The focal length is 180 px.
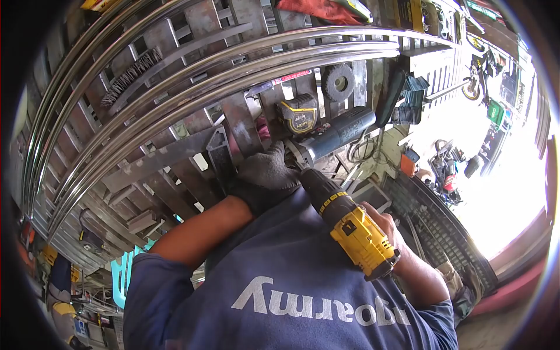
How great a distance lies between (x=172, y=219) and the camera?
0.413 metres

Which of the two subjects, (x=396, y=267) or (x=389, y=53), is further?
(x=389, y=53)

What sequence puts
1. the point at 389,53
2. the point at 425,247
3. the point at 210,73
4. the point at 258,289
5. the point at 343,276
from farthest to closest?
the point at 425,247 → the point at 389,53 → the point at 210,73 → the point at 343,276 → the point at 258,289

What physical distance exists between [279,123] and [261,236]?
232 millimetres

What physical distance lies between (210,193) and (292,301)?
1.051ft

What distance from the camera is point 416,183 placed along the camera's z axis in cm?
185.4

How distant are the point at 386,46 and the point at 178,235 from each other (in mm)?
599

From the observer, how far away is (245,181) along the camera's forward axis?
12.19 inches

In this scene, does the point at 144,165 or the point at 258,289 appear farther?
the point at 144,165

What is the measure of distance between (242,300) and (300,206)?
0.187 metres

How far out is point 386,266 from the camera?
0.541 feet

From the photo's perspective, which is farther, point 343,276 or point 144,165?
point 144,165

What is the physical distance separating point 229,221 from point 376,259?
22.9cm

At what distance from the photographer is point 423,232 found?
1.943 meters

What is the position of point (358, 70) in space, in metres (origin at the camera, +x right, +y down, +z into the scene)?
(0.176, -0.260, 0.346)

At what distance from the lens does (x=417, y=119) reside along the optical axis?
50.0 cm

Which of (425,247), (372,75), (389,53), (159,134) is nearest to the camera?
(159,134)

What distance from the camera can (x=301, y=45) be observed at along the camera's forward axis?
0.267m

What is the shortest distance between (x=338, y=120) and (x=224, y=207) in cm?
30.1

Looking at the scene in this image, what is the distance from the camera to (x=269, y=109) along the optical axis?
13.20 inches

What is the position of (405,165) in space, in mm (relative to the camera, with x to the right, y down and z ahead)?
(1476, -164, 1838)

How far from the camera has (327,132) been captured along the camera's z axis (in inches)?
14.60

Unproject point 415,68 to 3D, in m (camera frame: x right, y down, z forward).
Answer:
(1.787, -1.507, 1.591)
